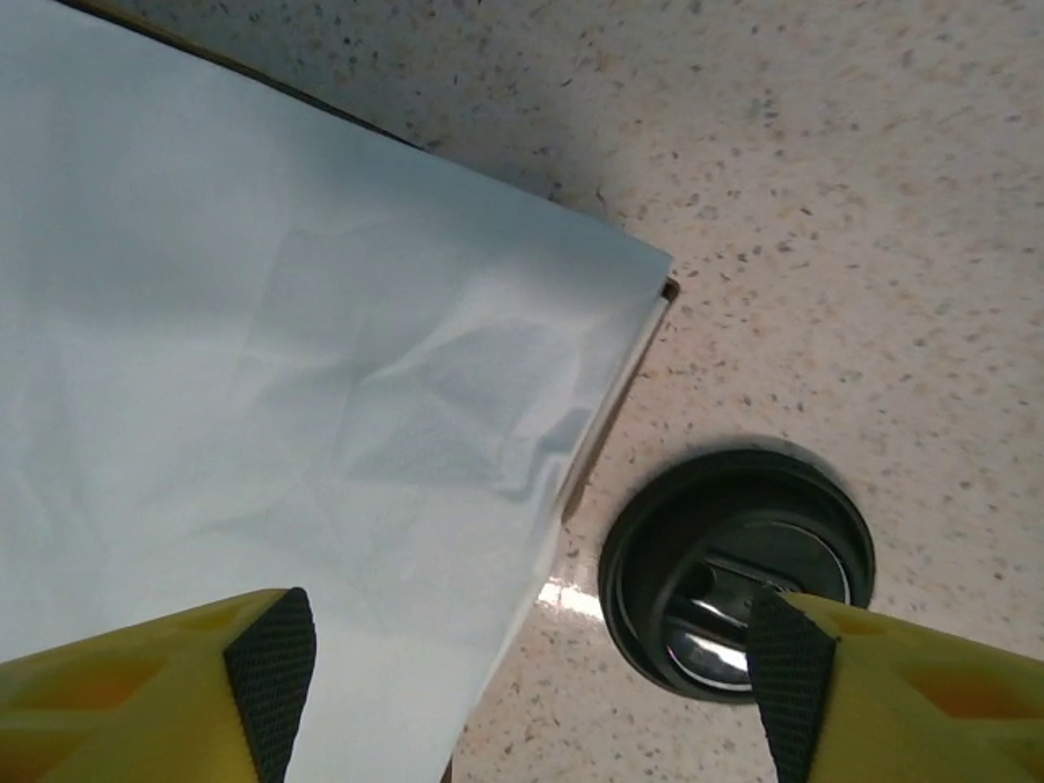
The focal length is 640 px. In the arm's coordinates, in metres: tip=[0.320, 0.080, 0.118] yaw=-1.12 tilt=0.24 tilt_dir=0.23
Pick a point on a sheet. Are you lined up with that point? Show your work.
Sheet: at (314, 358)
Going straight down, the gripper lands at: (520, 498)
Offset right in the image ~ -0.042 m
Offset up in the image ~ 0.032 m
Image right, in the arm's axes = (cos(yaw), sin(yaw)) = (cos(-1.12), sin(-1.12)) = (0.436, -0.900)
Image up, in the arm's axes = (-sin(yaw), cos(yaw)) = (0.900, 0.436)
Move = offset right * image right + offset up * image up = -0.042 * (0.436, -0.900) + 0.032 * (0.900, 0.436) = (0.010, 0.052) m
Target = tip + move = (0.320, 0.080) + (0.010, 0.052) = (0.330, 0.132) m
Length of the move = sqrt(0.010**2 + 0.052**2) = 0.053 m
Lined up (within 0.02 m)? 0.053 >= 0.02, so no
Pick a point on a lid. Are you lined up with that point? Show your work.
Lid: at (738, 522)
Going straight down, the gripper lands at: (520, 498)
Offset right in the image ~ 0.067 m
Offset up in the image ~ -0.029 m
Image right, in the arm's axes = (cos(yaw), sin(yaw)) = (cos(-1.12), sin(-1.12)) = (0.436, -0.900)
Image up, in the arm's axes = (-sin(yaw), cos(yaw)) = (0.900, 0.436)
Move = offset right * image right + offset up * image up = 0.067 * (0.436, -0.900) + (-0.029) * (0.900, 0.436) = (0.003, -0.073) m
Target = tip + move = (0.320, 0.080) + (0.003, -0.073) = (0.323, 0.007) m
Length of the move = sqrt(0.003**2 + (-0.073)**2) = 0.073 m
Lined up (within 0.02 m)? 0.073 >= 0.02, so no
